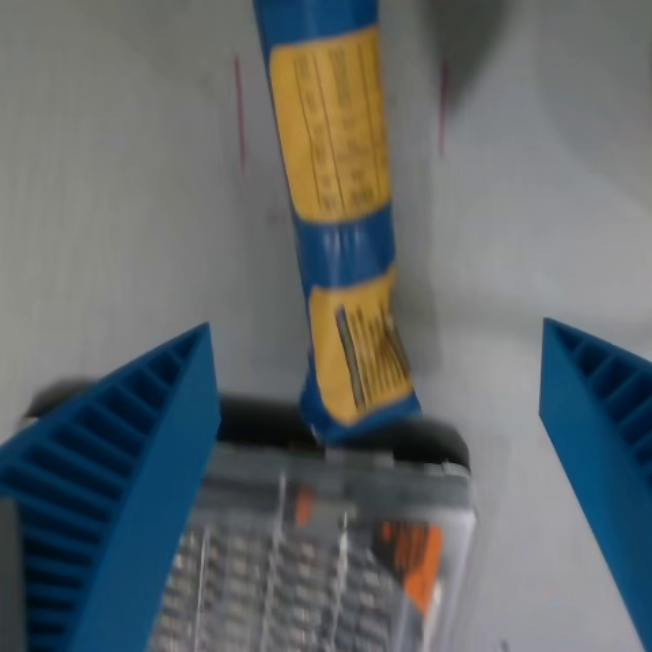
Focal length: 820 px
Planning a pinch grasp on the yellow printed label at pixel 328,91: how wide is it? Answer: 3.1 centimeters
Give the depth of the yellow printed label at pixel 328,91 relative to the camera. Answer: 22.7 centimeters
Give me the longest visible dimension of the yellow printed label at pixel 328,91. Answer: 5.0 centimeters
